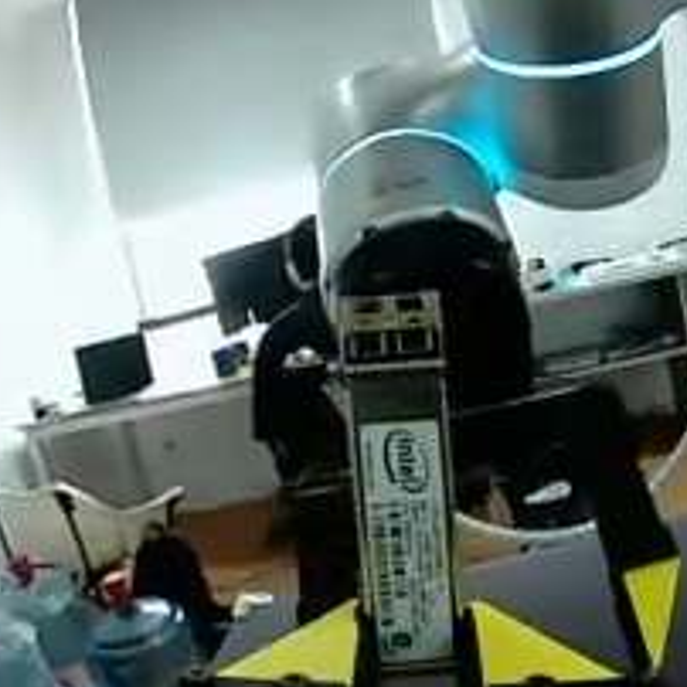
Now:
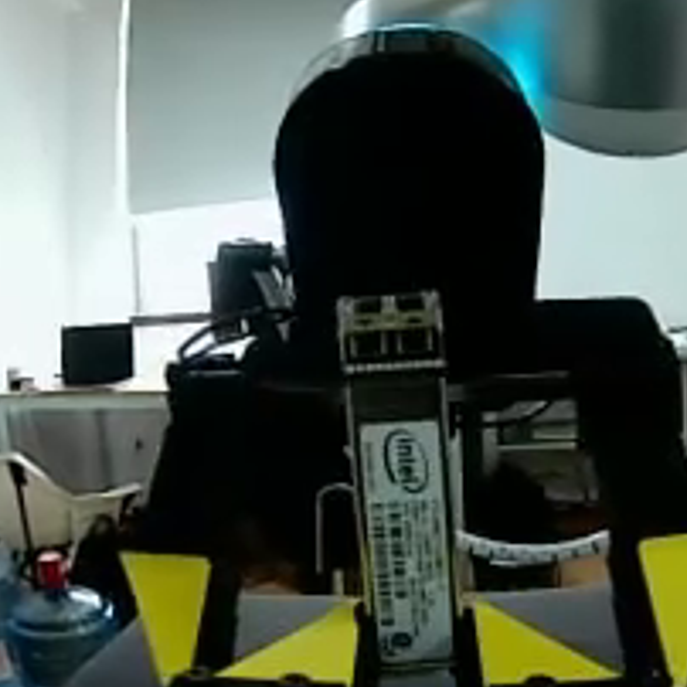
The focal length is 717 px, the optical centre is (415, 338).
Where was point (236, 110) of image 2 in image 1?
[208, 104]
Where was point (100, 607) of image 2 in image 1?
[169, 613]
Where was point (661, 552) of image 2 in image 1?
[640, 580]
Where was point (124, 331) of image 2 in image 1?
[135, 340]
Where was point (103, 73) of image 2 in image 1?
[64, 93]
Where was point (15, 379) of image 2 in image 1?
[39, 407]
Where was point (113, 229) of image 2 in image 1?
[104, 242]
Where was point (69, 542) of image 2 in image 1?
[126, 556]
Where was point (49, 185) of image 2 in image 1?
[34, 213]
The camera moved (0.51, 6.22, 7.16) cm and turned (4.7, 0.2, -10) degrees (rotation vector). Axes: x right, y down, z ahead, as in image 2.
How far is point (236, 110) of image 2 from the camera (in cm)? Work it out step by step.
Same point in image 1: (208, 104)
Lens distortion: too large to triangulate
Depth ≈ 291.2 cm
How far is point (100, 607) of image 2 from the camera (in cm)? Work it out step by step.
Same point in image 1: (169, 613)
Lens distortion: too large to triangulate
Depth ≈ 138.3 cm
